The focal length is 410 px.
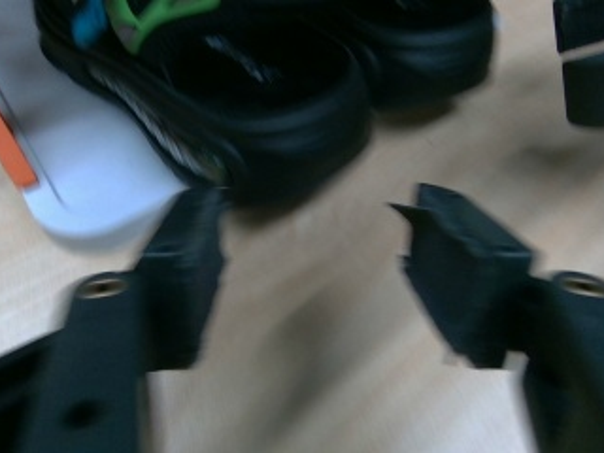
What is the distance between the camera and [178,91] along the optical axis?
12.8 cm

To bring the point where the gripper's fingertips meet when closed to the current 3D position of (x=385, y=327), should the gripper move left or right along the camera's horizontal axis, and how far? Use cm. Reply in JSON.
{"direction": "right", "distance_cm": 2.6}

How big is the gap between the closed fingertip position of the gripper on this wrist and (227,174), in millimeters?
30

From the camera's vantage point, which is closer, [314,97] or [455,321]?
[455,321]

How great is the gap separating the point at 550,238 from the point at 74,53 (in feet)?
0.646

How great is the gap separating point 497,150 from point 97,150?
167mm

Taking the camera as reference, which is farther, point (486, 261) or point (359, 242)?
point (359, 242)

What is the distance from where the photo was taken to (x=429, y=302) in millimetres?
91

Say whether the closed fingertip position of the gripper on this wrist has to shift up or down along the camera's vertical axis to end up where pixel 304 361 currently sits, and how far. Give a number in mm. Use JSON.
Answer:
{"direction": "down", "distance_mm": 46}

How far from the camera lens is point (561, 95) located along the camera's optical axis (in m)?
0.211

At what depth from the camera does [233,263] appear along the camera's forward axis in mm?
141

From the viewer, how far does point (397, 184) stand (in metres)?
0.167

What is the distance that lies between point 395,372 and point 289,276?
0.148 feet

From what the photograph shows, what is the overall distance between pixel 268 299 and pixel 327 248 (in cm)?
2.9

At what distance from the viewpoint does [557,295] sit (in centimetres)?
6.8

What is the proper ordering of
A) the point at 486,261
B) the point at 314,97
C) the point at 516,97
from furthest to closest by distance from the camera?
the point at 516,97 > the point at 314,97 > the point at 486,261

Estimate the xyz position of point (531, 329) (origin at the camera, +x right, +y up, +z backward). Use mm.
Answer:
(40, -18, -73)

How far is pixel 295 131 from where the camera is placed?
0.121 m

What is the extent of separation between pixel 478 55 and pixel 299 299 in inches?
4.45

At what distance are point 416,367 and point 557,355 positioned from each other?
67mm

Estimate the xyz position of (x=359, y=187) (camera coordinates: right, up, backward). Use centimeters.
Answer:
(2.3, 1.5, -16.5)

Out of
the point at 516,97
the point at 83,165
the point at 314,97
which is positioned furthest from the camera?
the point at 516,97

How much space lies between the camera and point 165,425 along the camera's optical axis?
0.365ft

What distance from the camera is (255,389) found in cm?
11.9

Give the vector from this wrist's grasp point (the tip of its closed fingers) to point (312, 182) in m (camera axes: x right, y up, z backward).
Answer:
(0.002, 0.010, -0.024)

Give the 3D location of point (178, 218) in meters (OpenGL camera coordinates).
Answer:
(-0.026, 0.002, -0.087)

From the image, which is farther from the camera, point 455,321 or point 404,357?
point 404,357
